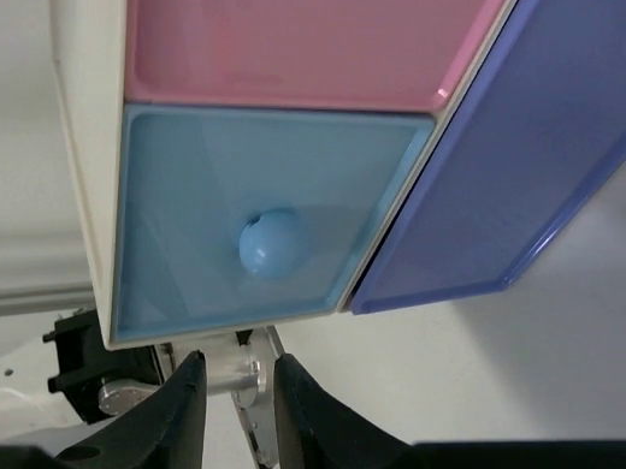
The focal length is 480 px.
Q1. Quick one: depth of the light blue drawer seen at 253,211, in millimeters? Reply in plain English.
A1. The distance between the lens and the light blue drawer seen at 253,211 is 120 mm.

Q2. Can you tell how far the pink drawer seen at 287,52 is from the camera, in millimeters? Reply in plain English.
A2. The estimated depth of the pink drawer seen at 287,52 from the camera is 93 mm.

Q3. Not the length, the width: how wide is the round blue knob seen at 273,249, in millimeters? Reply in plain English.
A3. Edge to edge, the round blue knob seen at 273,249 spans 18 mm.

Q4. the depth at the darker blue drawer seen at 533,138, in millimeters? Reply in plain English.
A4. The darker blue drawer seen at 533,138 has a depth from the camera of 134 mm.

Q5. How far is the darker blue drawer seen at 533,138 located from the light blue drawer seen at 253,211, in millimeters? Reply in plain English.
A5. As the crow flies, the darker blue drawer seen at 533,138 to the light blue drawer seen at 253,211 is 85 mm.

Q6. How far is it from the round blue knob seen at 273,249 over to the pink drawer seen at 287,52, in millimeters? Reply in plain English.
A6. Measured point to point, the round blue knob seen at 273,249 and the pink drawer seen at 287,52 are 45 mm apart.

